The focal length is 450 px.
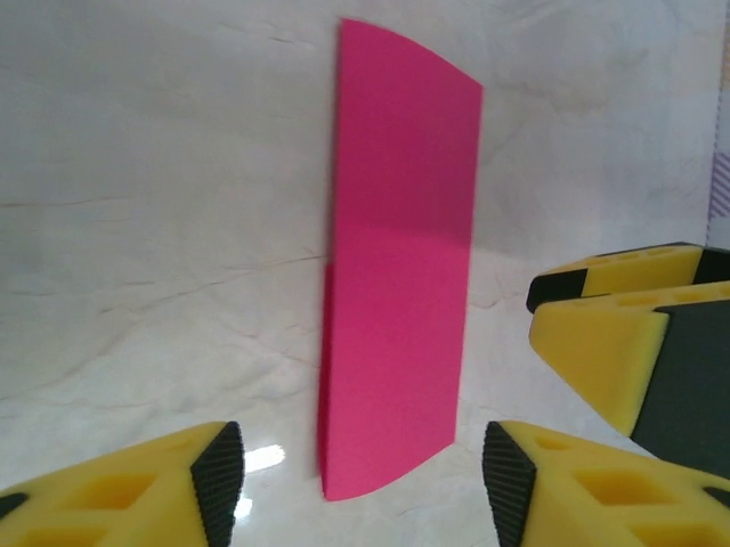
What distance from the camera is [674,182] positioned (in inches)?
18.04

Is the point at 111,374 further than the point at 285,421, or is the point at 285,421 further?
the point at 285,421

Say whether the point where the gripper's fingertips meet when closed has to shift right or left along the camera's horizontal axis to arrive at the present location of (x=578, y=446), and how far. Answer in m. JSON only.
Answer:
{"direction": "right", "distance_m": 0.037}

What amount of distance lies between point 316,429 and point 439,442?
0.274 ft

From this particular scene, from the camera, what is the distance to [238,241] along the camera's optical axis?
155 mm

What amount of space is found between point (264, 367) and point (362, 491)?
82mm

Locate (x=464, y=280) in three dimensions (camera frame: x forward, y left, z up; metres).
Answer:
(0.239, -0.057, -0.003)

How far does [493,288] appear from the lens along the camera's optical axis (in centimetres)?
25.7

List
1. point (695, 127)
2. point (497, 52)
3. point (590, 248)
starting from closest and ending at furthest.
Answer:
point (497, 52) → point (590, 248) → point (695, 127)

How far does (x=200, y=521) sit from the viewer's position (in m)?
0.075

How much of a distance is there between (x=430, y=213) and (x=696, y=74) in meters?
0.460

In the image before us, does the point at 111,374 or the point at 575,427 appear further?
the point at 575,427

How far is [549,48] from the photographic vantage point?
27.9 cm

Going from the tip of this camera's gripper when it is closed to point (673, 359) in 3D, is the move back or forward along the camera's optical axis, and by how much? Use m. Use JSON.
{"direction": "forward", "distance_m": 0.018}

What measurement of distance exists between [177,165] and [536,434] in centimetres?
12.5

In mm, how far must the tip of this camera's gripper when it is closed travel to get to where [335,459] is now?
107

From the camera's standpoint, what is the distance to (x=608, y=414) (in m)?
0.120

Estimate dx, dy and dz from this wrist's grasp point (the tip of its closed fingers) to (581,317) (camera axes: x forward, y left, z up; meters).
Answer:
(0.035, -0.063, 0.023)

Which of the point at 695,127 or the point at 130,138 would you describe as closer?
the point at 130,138

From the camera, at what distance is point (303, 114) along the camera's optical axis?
16.9 cm

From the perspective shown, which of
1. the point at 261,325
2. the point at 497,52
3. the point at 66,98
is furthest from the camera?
the point at 497,52

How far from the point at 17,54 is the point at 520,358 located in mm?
276

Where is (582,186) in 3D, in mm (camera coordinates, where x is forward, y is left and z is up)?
(322, -162, 64)

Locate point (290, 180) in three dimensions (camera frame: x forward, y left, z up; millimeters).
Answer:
(167, 25, 35)

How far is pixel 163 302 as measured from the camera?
0.140 metres

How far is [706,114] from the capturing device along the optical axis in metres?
0.515

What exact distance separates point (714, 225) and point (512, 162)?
1.568 ft
